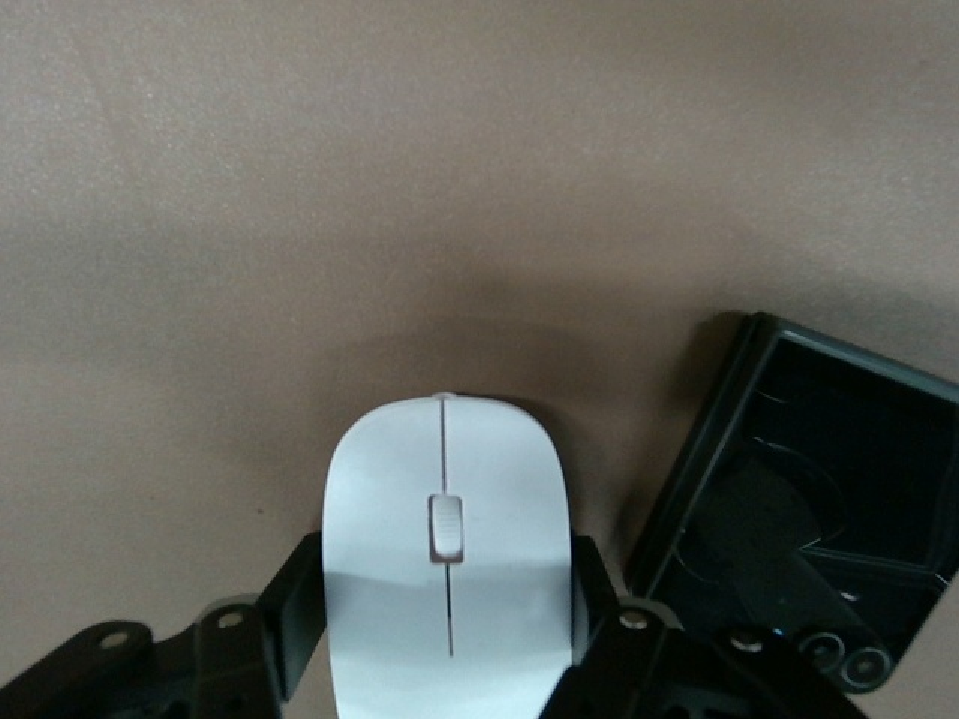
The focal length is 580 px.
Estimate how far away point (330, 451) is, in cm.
14.2
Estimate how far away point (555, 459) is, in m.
0.134
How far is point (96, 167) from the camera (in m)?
0.125
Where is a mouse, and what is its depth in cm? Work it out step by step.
Location: (447, 545)
Edges: (322, 555), (570, 555)
Span in pixels = 570 − 322 = 248 px
Physical span ≈ 5.7 cm
Depth = focal length × physical span / span in pixels = 580 × 5.7 / 248 = 13.3 cm
